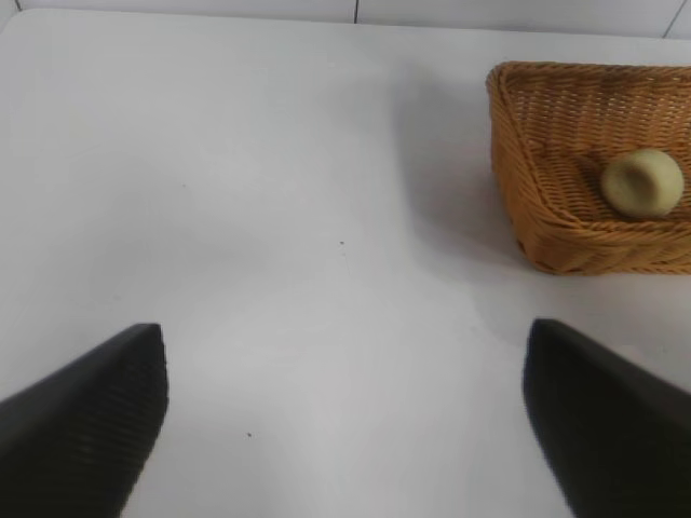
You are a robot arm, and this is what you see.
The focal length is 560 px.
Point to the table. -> <270, 215>
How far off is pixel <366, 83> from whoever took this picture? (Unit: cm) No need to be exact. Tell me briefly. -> 60 cm from the camera.
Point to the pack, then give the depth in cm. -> This photo doesn't show any pack.
